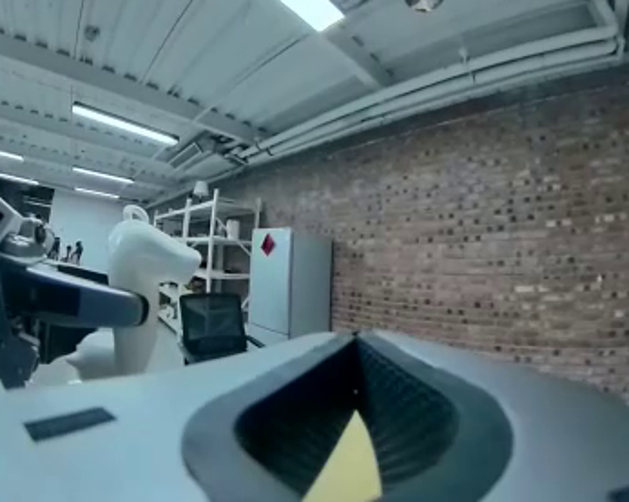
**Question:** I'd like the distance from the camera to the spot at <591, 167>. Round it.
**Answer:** Approximately 4 ft

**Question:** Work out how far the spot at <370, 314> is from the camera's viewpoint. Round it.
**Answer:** Approximately 7 ft

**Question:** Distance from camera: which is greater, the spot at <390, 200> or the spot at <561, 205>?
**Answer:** The spot at <390, 200>

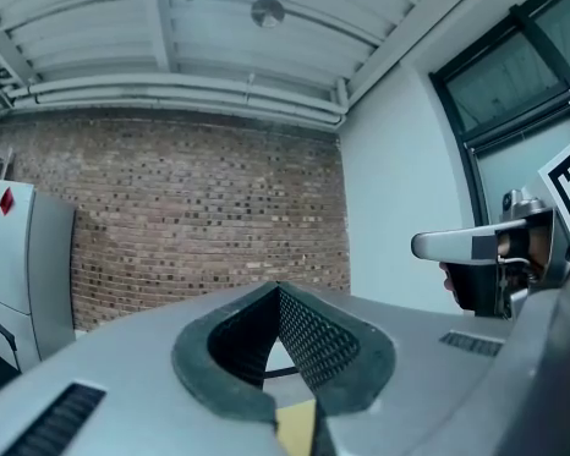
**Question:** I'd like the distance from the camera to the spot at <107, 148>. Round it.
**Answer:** Approximately 4 ft

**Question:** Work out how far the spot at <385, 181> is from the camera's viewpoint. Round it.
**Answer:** Approximately 5 ft

